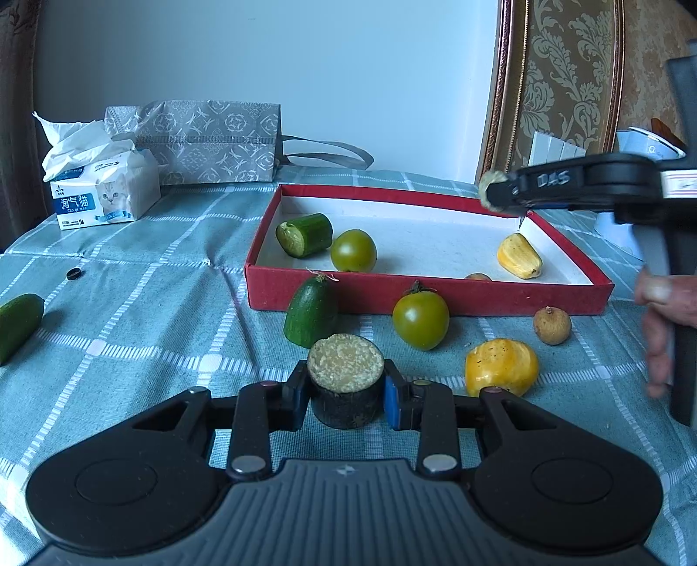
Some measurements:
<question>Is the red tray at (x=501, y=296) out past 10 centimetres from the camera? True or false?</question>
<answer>true</answer>
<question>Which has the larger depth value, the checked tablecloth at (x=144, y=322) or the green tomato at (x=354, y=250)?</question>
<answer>the green tomato</answer>
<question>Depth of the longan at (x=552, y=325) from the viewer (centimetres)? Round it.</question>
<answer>20 centimetres</answer>
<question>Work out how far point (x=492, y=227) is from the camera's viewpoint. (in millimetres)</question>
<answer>380 millimetres</answer>
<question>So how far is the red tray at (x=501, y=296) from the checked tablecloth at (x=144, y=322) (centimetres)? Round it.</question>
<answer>25 centimetres</answer>
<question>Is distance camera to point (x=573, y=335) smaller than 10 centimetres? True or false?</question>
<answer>false</answer>
